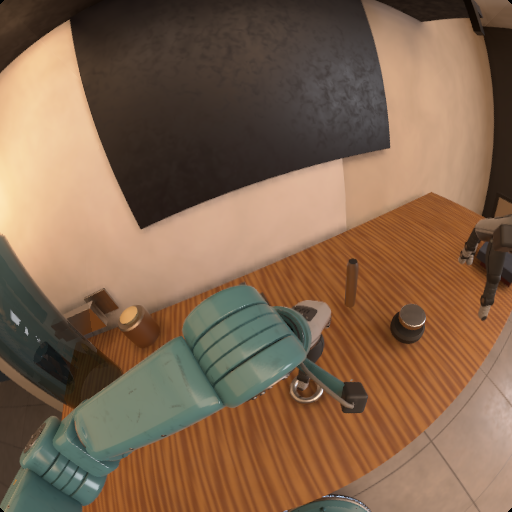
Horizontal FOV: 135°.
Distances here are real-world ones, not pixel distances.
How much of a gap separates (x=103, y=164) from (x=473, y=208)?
9.749ft

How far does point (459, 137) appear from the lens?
2.914ft

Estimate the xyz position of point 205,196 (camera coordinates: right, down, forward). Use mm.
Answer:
(-146, -172, 599)

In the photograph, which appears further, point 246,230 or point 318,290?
point 246,230

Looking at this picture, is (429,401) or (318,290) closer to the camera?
(429,401)

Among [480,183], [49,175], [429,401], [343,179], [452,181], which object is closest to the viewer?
[429,401]

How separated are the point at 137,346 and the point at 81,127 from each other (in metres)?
0.687

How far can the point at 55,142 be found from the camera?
0.356 m

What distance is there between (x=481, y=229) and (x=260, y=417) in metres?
0.520

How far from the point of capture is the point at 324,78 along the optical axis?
506mm

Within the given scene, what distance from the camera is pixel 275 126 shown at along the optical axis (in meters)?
0.555

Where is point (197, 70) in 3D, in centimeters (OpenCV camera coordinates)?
(-15.3, -48.6, 40.5)

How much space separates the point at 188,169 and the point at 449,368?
84.1 centimetres

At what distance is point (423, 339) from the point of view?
397 millimetres

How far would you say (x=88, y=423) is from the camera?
0.107 meters

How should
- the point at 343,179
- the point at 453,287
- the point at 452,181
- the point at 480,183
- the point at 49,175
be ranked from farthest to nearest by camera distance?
the point at 480,183 → the point at 452,181 → the point at 343,179 → the point at 453,287 → the point at 49,175

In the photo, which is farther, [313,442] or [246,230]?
[246,230]

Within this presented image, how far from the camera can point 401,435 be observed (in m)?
0.251

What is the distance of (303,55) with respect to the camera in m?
0.449

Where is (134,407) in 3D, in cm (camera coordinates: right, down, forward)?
(-8.6, 10.7, 11.0)

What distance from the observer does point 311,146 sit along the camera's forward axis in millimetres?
621

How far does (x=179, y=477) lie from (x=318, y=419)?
0.335 metres

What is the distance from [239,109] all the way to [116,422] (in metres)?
0.663
